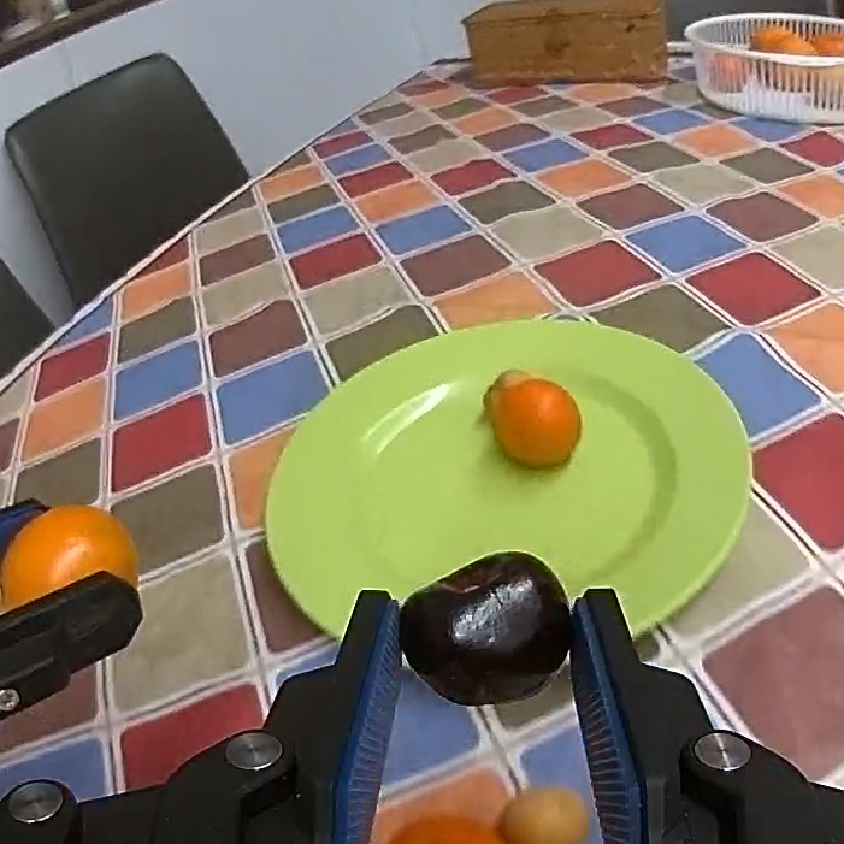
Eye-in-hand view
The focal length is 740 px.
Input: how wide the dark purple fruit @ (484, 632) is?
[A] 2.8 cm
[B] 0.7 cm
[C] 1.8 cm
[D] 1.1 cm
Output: A
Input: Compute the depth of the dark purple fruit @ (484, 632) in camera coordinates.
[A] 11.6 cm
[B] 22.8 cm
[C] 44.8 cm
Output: A
